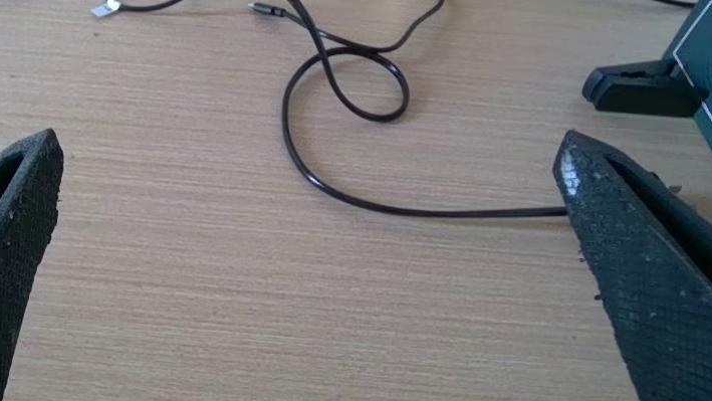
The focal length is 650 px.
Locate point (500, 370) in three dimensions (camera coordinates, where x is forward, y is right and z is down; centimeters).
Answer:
(28.3, 5.8, 7.0)

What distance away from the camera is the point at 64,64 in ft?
1.173

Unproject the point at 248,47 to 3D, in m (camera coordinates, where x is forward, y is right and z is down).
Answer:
(0.394, -0.067, -0.095)

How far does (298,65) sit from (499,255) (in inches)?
6.45

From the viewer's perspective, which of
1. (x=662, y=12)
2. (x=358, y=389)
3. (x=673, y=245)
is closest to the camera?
(x=673, y=245)

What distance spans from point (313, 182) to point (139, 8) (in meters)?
0.180

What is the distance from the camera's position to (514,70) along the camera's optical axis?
423 millimetres

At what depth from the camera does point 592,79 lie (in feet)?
1.330

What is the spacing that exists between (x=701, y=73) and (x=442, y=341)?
257 millimetres

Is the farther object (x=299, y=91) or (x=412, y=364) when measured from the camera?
(x=299, y=91)

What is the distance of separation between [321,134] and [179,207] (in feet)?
0.302

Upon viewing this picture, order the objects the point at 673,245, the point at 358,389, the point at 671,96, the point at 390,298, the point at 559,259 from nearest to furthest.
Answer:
the point at 673,245 → the point at 358,389 → the point at 390,298 → the point at 559,259 → the point at 671,96

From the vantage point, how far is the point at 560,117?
401 millimetres

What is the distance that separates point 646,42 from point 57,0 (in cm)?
39.7

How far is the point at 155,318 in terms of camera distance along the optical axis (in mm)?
267

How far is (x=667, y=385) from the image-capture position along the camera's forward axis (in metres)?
0.096

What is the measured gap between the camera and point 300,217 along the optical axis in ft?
1.038

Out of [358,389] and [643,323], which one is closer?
[643,323]

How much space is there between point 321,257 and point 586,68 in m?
0.238

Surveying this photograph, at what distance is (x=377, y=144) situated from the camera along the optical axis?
0.359 m

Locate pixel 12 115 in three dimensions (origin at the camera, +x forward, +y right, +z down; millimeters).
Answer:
(326, -186, -46)

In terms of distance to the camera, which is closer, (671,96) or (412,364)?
(412,364)

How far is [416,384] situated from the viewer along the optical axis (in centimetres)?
27.1
